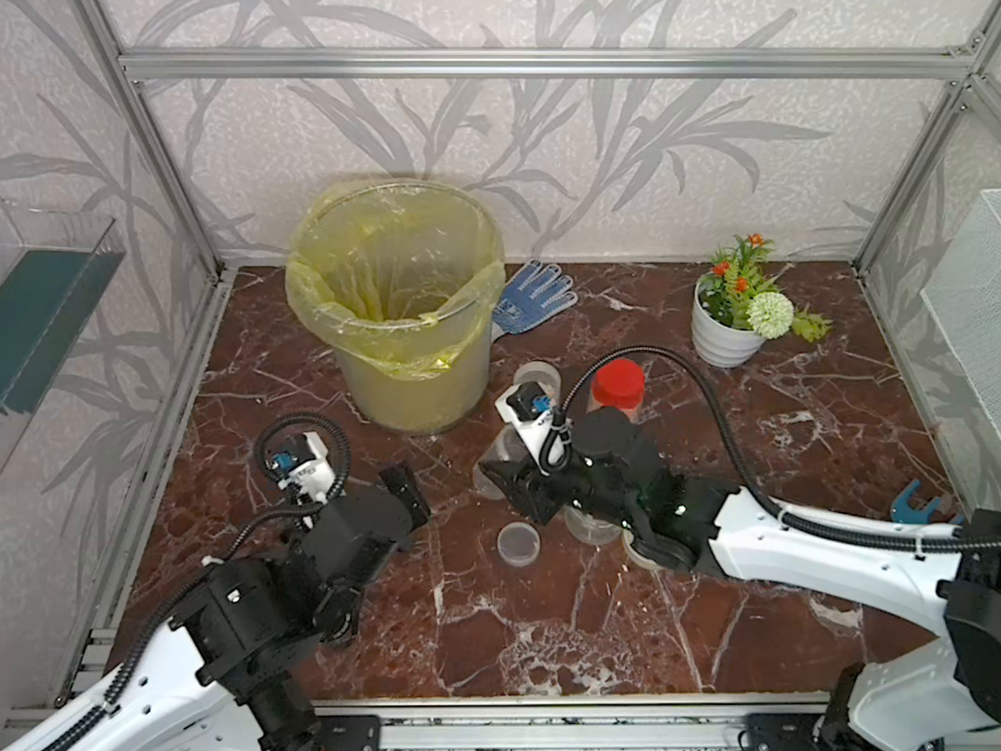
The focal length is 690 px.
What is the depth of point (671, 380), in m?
1.080
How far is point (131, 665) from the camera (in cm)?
47.7
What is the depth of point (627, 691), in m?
0.795
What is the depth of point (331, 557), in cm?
52.7
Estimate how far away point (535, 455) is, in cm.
69.3
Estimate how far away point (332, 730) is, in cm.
76.3
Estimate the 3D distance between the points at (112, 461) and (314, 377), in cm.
30.3
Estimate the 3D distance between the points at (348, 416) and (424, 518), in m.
0.397
